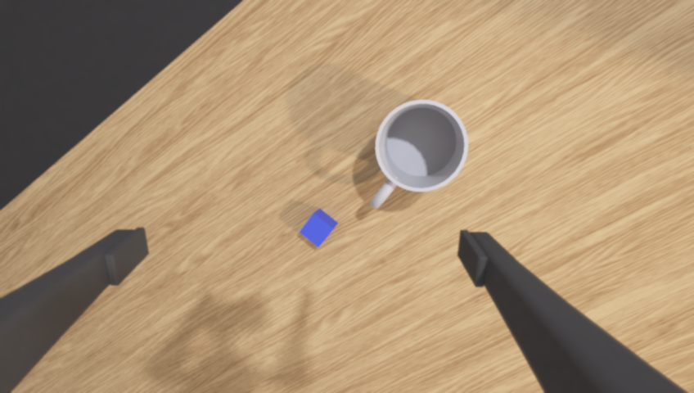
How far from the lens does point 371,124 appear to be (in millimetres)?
426

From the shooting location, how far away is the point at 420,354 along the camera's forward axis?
0.461m

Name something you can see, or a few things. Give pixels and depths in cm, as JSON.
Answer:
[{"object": "mug", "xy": [420, 147], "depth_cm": 41.7}, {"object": "cube", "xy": [318, 227], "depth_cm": 42.9}]

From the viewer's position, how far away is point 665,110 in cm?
37.5

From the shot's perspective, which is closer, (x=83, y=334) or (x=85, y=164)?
(x=85, y=164)

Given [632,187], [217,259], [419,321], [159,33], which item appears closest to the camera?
[632,187]

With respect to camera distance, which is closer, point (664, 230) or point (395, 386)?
point (664, 230)

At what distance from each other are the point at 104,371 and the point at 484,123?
58.2 centimetres

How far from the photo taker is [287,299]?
1.575 feet

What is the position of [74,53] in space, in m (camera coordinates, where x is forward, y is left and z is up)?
(1.174, 0.793, 0.416)

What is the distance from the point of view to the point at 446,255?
436 mm

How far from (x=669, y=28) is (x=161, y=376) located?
26.92 inches

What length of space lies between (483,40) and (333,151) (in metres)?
0.186

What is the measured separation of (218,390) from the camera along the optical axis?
521 millimetres

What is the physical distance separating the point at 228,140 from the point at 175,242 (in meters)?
0.147

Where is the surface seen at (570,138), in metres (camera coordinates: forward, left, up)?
(0.394, -0.218, 0.056)

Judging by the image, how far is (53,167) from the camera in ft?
1.665

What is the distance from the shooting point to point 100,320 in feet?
1.758
